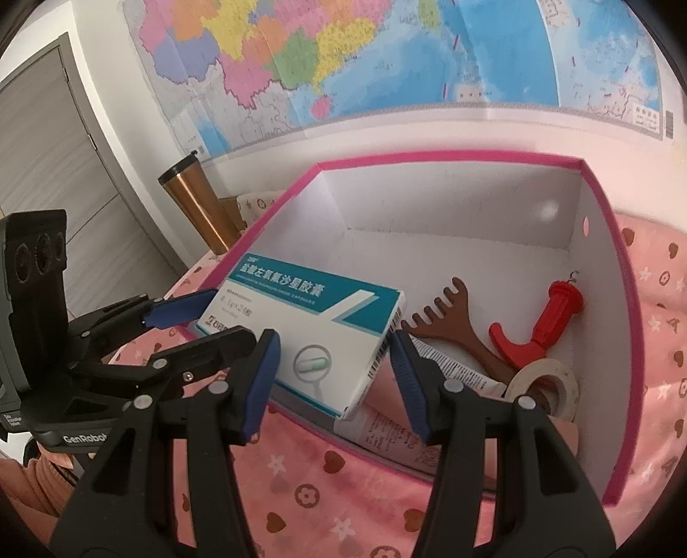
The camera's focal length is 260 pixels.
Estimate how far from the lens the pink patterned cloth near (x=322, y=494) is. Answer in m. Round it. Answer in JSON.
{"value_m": 0.14}
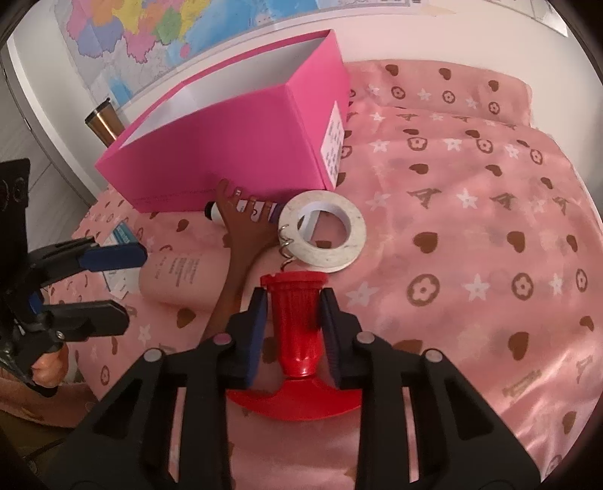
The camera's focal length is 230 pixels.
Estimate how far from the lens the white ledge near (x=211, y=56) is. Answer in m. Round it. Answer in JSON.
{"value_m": 0.32}
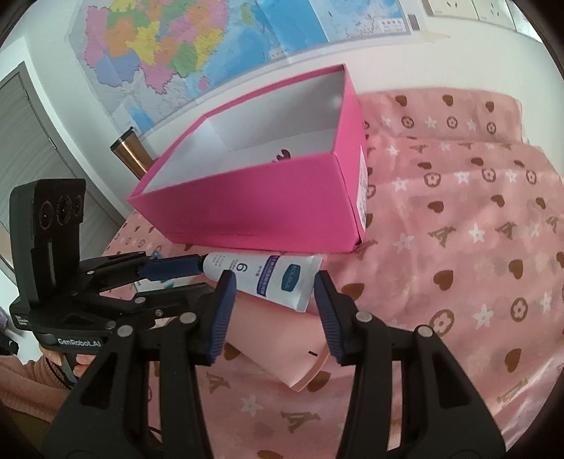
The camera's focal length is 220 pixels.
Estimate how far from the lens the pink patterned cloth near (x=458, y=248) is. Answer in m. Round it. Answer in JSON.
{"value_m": 0.13}
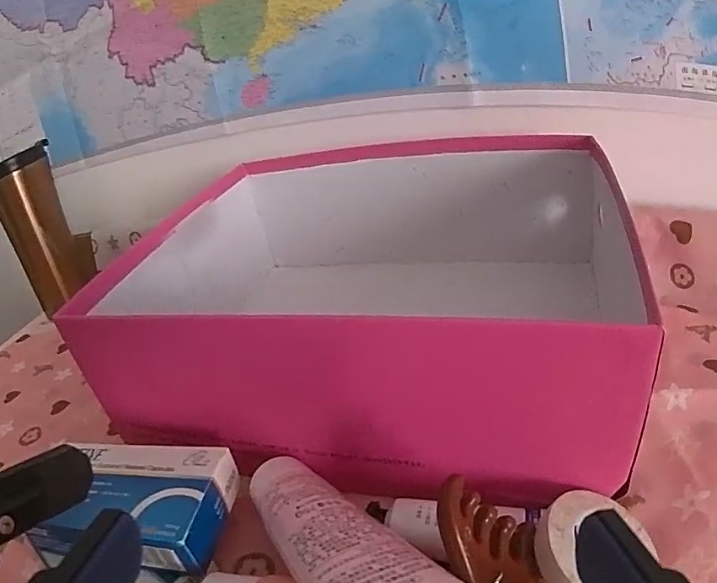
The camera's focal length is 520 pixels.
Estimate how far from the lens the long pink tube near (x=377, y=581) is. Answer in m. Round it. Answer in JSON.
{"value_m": 0.14}
